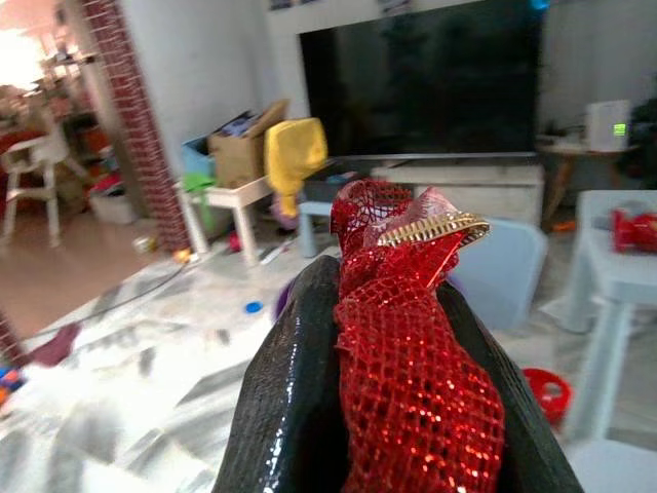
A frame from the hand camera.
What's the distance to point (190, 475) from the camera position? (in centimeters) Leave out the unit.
102.4
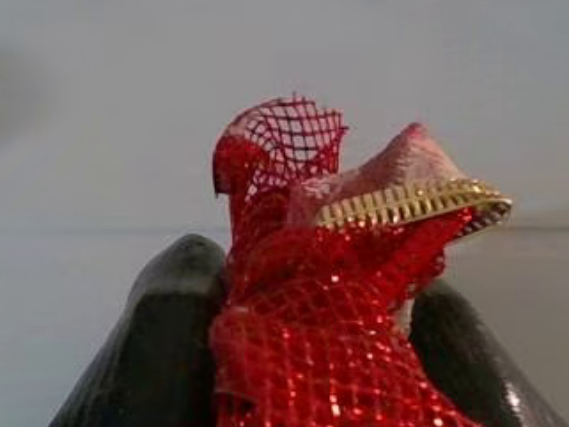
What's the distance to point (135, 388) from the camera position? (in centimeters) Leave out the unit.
6.2
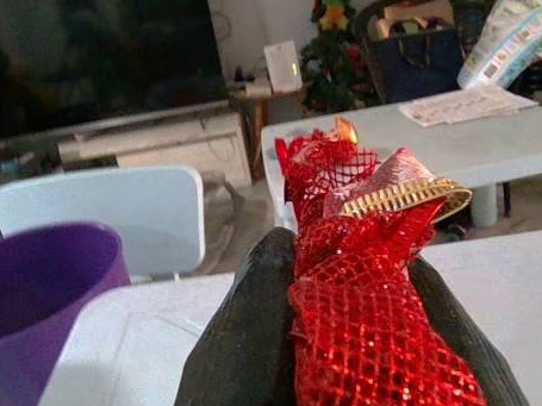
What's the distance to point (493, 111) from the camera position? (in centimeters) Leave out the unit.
119.2
